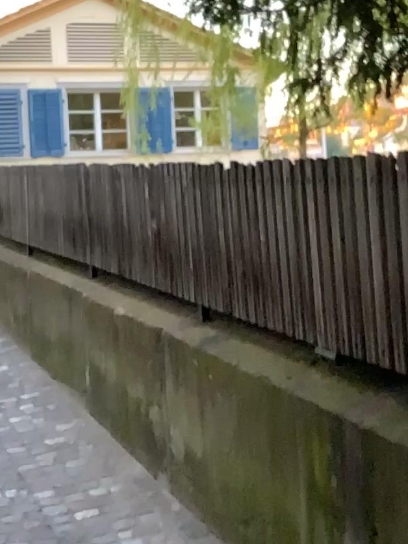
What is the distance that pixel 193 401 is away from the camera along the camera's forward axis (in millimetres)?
4044

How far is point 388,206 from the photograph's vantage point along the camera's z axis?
2698 mm

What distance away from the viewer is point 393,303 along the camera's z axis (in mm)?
2722

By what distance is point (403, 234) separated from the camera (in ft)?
8.65

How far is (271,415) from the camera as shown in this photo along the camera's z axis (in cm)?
332

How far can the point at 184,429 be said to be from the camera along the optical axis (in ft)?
13.7

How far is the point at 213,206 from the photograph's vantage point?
3.93m
